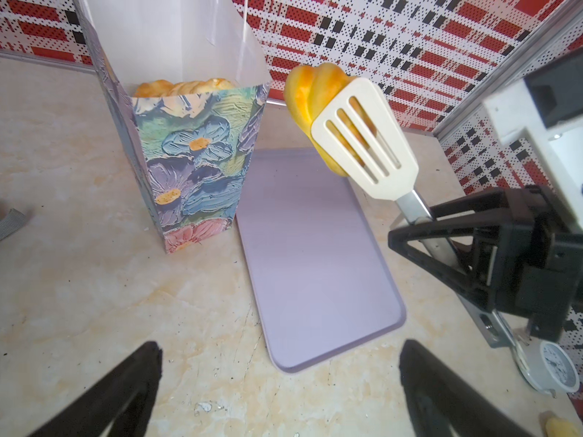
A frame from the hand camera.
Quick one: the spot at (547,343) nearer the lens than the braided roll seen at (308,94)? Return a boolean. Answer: False
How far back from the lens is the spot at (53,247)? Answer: Approximately 32 cm.
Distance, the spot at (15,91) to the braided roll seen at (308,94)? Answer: The distance is about 54 cm.
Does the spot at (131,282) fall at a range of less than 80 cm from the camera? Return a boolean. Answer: True
